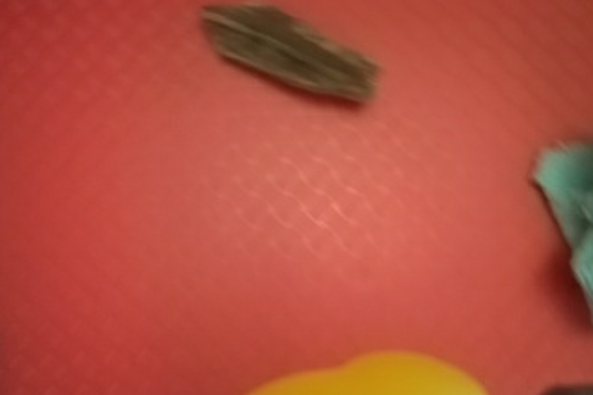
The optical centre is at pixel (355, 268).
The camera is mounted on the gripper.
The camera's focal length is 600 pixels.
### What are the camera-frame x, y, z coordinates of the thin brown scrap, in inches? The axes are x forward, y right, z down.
(8.2, -1.3, -3.2)

